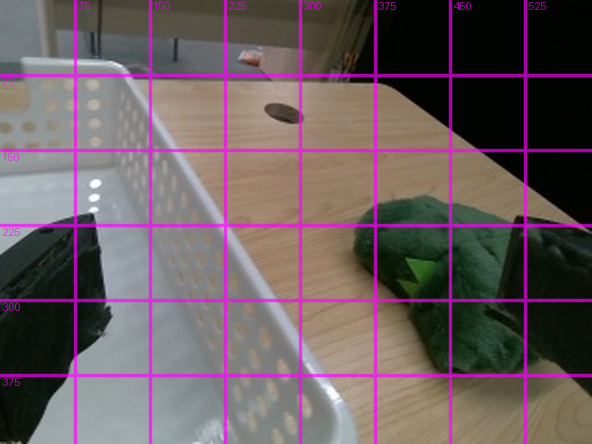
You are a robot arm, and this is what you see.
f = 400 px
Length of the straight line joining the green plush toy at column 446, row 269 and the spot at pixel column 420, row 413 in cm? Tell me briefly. Roughly 9.0 centimetres.
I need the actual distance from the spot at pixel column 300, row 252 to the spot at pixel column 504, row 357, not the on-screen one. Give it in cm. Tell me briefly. 14.7 centimetres or so.
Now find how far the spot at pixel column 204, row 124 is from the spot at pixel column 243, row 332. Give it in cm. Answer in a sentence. That's roughly 29.0 centimetres.
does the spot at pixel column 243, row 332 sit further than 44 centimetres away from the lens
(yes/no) No.
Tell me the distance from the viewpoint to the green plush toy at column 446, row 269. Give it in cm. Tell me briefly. 27.2 centimetres or so.
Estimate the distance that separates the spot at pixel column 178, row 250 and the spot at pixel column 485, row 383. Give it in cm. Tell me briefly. approx 21.4 centimetres
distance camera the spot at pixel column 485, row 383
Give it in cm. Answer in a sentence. It's 27.0 centimetres away.
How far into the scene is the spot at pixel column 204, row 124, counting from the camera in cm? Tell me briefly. Around 41.5 centimetres.
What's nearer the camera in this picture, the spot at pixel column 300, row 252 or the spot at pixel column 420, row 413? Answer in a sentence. The nearer one is the spot at pixel column 420, row 413.
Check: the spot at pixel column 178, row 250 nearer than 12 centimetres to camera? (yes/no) No.
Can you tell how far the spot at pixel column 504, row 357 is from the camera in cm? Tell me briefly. Close to 25.0 centimetres.
